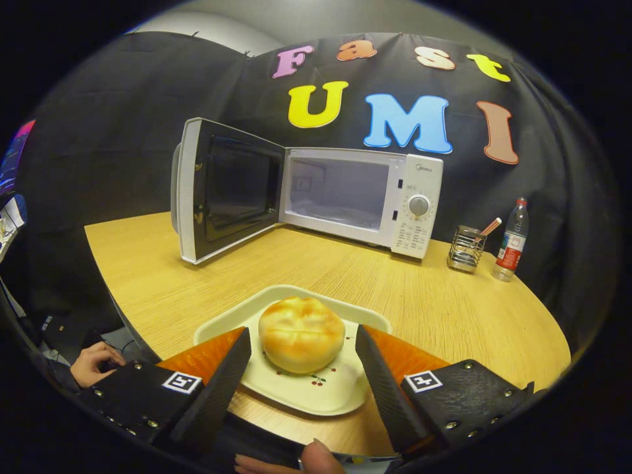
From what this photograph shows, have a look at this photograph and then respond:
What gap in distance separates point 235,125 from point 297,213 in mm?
881

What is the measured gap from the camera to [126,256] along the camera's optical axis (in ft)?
0.982

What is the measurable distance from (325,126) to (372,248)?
66.6cm

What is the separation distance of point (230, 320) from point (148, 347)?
0.098 m

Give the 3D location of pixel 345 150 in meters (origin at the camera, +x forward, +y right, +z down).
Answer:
(0.462, 0.071, -0.231)

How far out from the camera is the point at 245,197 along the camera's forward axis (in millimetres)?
409

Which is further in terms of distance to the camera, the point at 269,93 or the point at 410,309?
the point at 269,93

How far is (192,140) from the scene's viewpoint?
0.227 m

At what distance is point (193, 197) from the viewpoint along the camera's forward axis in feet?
0.831

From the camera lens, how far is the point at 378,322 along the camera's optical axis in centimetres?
21.6

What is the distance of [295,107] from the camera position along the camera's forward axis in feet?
2.816

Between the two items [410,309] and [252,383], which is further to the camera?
[410,309]

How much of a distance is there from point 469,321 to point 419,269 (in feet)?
0.622

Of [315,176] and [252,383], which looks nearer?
[252,383]

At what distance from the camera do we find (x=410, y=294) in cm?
30.7

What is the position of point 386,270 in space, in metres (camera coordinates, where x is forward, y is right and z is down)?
(0.393, 0.135, 0.072)

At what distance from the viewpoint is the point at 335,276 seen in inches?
13.86
